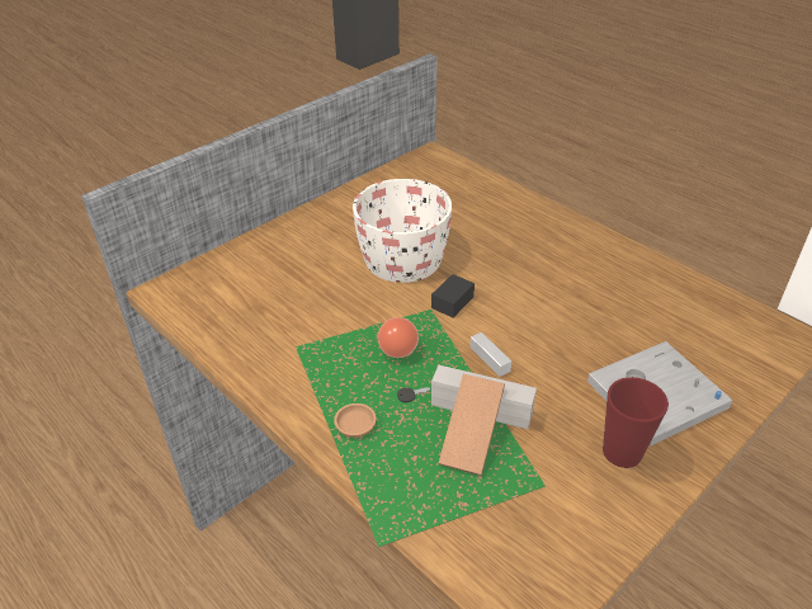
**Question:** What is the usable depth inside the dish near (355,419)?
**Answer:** 0.8 cm.

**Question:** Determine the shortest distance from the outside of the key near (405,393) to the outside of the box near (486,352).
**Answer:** 9.3 cm.

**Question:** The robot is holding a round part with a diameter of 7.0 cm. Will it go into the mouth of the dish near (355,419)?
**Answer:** No.

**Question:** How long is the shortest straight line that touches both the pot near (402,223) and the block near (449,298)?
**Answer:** 3.9 cm.

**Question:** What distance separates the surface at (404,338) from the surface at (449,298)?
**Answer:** 12.5 cm.

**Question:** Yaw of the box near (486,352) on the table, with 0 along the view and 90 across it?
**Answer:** 32 degrees.

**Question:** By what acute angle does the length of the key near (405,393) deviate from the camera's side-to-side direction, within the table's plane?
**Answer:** 18 degrees.

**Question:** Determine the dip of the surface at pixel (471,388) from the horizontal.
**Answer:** 28 degrees.

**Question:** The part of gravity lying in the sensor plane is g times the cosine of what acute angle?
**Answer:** 41 degrees.

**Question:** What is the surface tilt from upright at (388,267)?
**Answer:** 11 degrees.

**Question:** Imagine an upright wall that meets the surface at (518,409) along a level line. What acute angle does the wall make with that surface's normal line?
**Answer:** 89 degrees.

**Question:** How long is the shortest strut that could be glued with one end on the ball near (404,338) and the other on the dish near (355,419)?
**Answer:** 8.8 cm.

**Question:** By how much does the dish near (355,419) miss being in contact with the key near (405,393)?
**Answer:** 4.2 cm.

